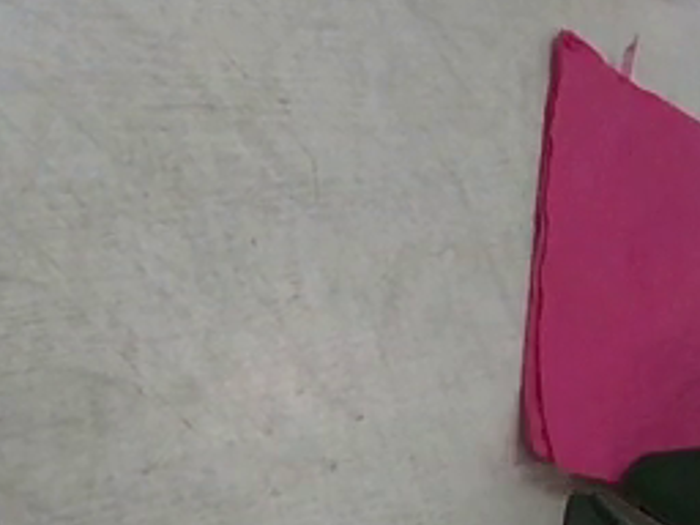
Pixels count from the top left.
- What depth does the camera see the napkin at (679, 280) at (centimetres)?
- 47 centimetres
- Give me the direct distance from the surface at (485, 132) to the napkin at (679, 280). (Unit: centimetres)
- 12 centimetres
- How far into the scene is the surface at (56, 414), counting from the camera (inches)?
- 11 inches
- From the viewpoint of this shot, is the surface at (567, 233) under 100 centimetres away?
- yes
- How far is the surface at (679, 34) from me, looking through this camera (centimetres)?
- 53 centimetres
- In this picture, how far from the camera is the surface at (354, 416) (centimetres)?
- 34 centimetres
